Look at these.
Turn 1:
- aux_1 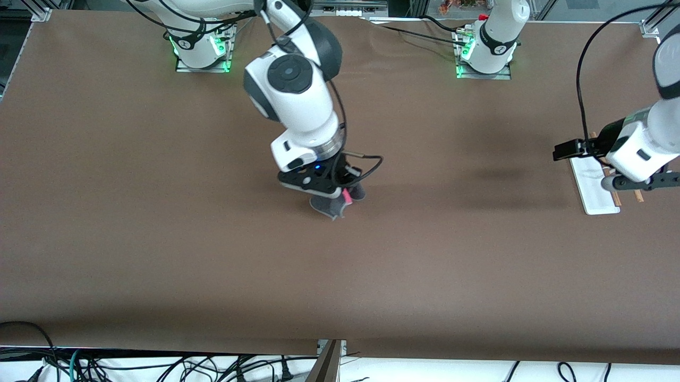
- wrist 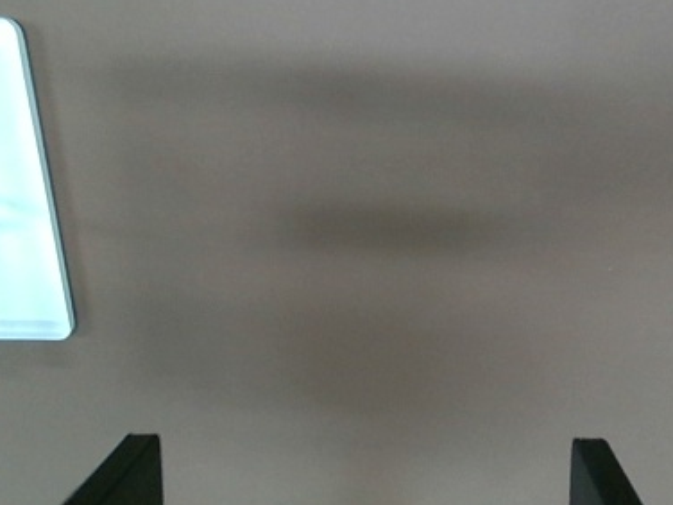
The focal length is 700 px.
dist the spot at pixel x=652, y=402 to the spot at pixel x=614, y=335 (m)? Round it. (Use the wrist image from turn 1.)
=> 0.07 m
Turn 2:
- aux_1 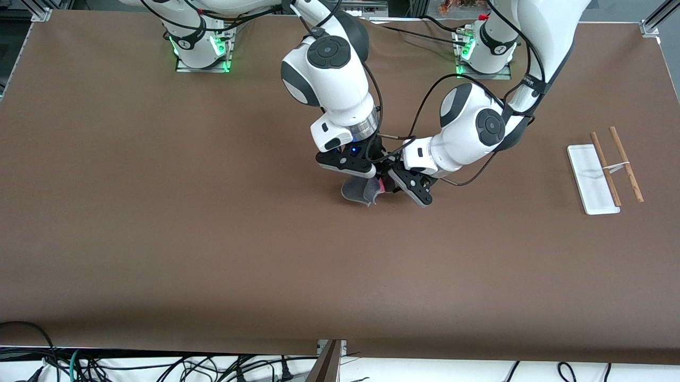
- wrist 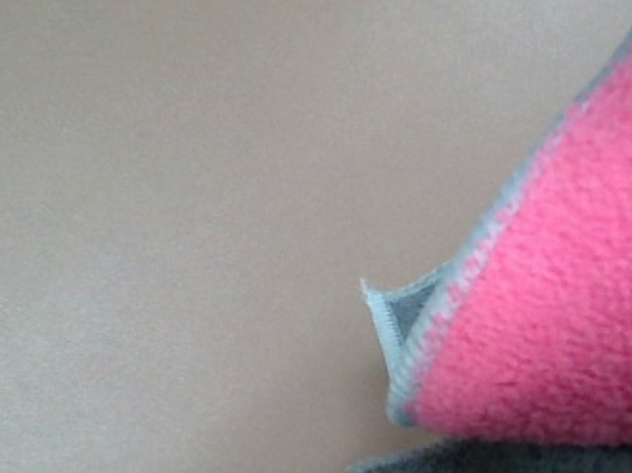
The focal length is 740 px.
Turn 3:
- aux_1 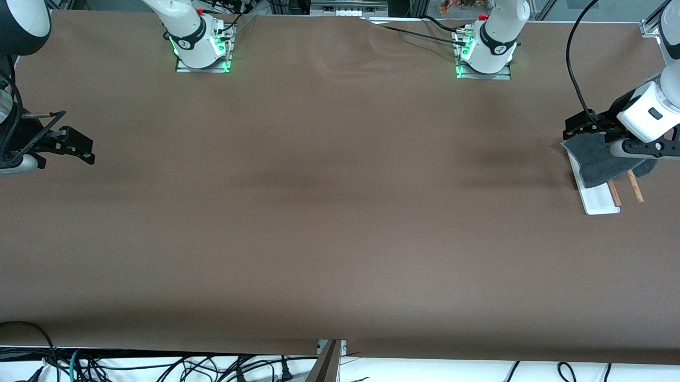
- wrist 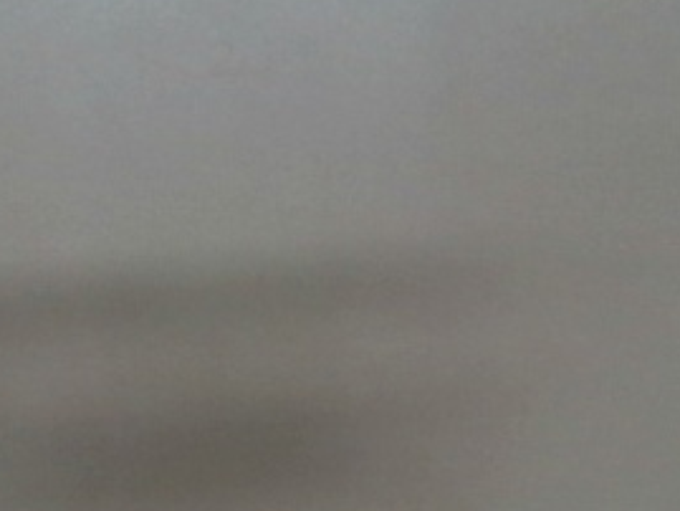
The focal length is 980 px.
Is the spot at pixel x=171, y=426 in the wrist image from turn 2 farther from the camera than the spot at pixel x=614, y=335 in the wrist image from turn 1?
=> no
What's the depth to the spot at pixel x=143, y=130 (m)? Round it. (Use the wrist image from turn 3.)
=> 0.48 m
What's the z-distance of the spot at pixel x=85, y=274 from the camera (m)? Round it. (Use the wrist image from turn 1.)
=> 0.54 m
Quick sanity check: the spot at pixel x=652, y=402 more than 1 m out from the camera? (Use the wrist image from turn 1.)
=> no
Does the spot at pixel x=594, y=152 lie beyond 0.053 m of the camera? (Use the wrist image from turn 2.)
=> yes
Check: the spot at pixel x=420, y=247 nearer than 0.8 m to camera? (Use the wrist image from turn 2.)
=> yes
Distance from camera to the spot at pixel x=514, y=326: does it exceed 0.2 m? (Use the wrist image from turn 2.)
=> no
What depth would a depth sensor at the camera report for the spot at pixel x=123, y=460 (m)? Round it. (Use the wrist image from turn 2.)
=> 0.29 m
